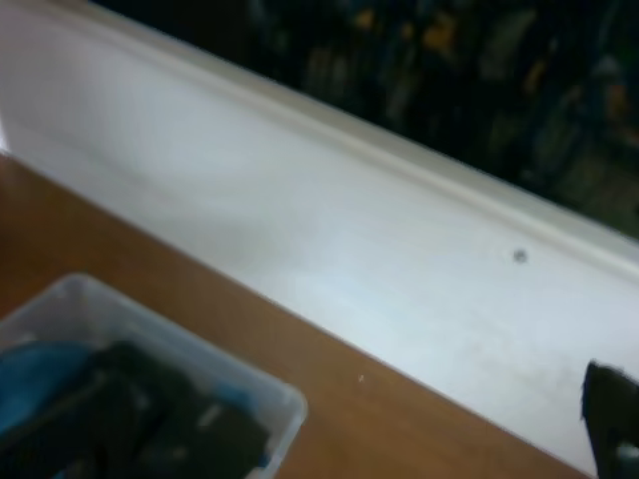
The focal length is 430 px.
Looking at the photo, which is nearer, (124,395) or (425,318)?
(124,395)

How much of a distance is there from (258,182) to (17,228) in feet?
1.65

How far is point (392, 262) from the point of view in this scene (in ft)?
2.13

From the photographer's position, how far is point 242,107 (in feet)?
2.08

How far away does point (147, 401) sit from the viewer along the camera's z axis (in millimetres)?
545

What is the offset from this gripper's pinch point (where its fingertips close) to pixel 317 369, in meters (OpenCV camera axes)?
(-0.007, 0.190, 0.653)

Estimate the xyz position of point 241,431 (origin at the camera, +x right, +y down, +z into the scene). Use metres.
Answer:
(-0.094, 0.235, 0.531)

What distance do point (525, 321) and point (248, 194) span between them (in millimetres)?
465

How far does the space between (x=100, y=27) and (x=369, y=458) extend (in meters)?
0.79

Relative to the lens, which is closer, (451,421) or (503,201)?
(503,201)

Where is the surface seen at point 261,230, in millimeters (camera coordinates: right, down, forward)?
(-98, -15, 748)

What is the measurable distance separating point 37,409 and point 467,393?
617 millimetres

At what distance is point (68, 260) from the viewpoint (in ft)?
2.66

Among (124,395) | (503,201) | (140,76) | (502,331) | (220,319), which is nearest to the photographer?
(124,395)

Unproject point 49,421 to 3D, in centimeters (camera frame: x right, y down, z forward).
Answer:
(-4.4, 3.0, 7.2)

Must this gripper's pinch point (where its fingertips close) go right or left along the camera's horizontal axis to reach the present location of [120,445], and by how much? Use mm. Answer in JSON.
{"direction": "left", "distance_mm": 45}

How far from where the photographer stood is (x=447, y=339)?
0.68 metres

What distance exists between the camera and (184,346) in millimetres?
603

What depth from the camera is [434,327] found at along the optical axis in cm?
67.8

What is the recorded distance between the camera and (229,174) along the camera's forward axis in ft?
2.35

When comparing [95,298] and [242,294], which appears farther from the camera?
[242,294]

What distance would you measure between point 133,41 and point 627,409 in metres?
0.76

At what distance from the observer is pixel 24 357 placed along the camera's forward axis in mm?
551

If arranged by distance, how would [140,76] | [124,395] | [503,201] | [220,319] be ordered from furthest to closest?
[220,319] → [140,76] → [503,201] → [124,395]

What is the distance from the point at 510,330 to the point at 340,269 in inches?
10.77

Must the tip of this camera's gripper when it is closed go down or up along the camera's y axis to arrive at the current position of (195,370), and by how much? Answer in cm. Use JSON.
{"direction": "down", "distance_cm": 15.0}

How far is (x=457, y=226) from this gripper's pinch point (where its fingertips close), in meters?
0.51
